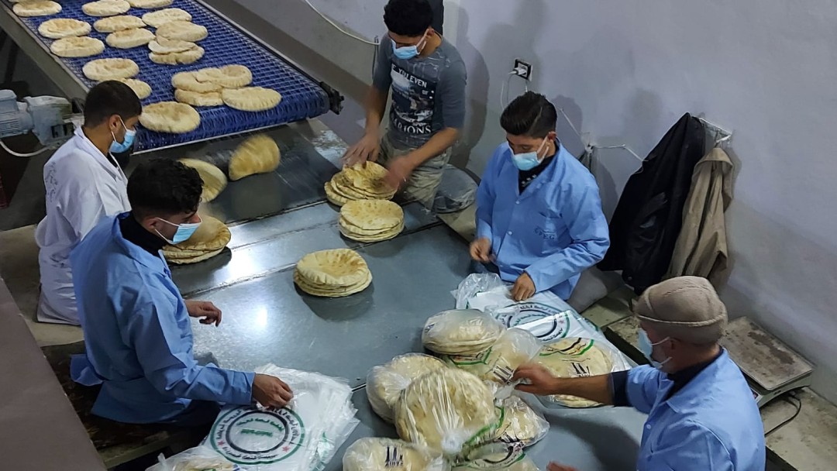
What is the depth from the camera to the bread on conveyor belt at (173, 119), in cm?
341.6
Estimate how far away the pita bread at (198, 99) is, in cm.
362.9
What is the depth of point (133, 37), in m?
4.18
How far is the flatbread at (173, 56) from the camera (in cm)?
402.0
